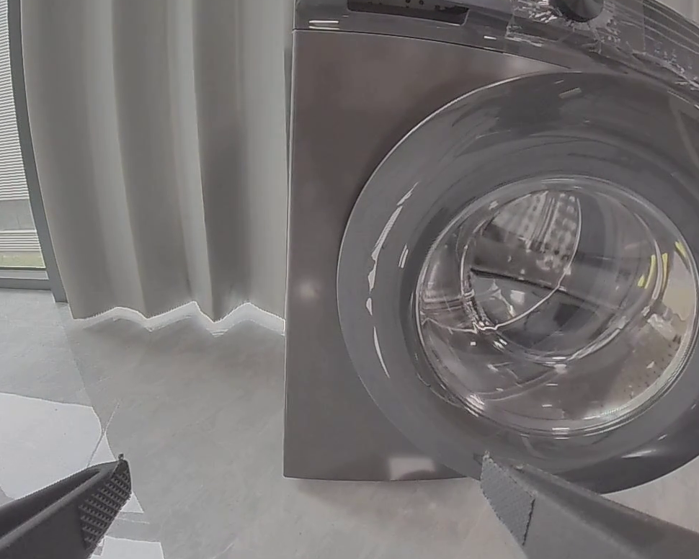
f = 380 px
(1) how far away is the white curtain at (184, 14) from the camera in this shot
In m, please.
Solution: 0.677 metres
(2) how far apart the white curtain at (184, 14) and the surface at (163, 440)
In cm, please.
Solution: 94.2 centimetres
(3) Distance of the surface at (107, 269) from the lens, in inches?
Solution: 38.3 inches
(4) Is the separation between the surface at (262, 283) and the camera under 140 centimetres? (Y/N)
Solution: Y
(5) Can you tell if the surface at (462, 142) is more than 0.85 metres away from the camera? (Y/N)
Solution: N
